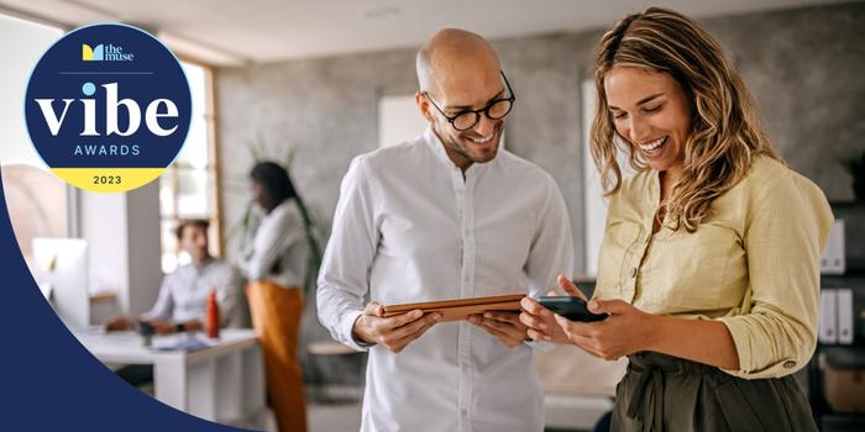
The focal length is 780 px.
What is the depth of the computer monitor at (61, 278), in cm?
224.8
